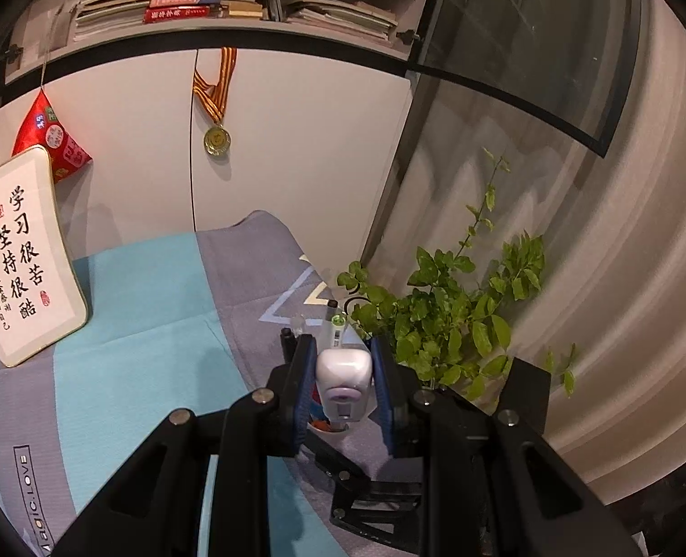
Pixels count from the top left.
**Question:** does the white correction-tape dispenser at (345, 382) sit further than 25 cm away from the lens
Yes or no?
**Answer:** no

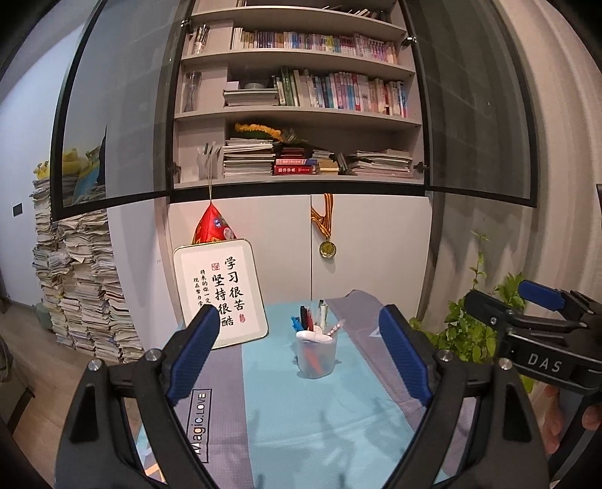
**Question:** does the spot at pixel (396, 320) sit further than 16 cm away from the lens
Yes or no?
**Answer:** no

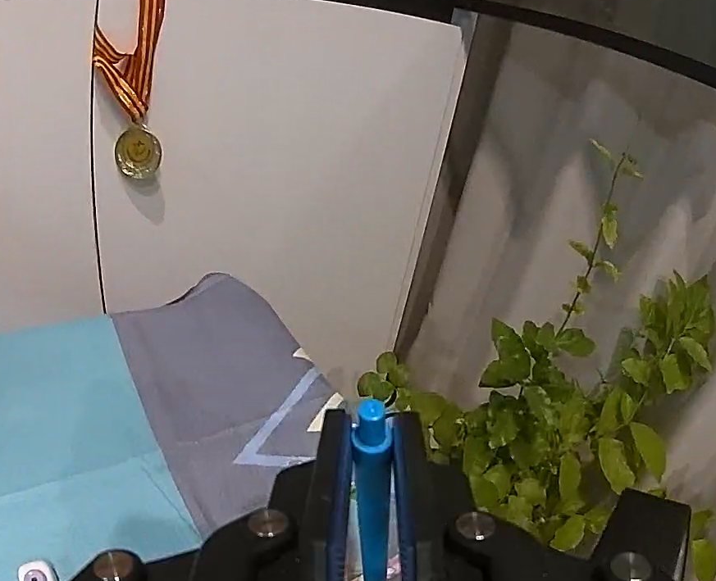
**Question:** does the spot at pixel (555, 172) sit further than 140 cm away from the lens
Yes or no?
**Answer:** no

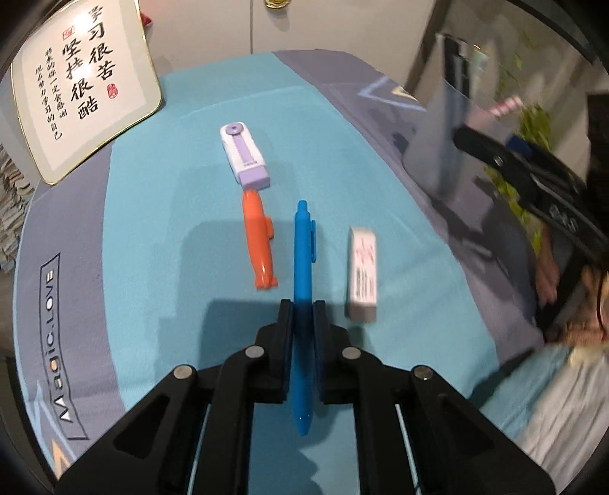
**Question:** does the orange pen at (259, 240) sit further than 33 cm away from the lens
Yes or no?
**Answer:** no

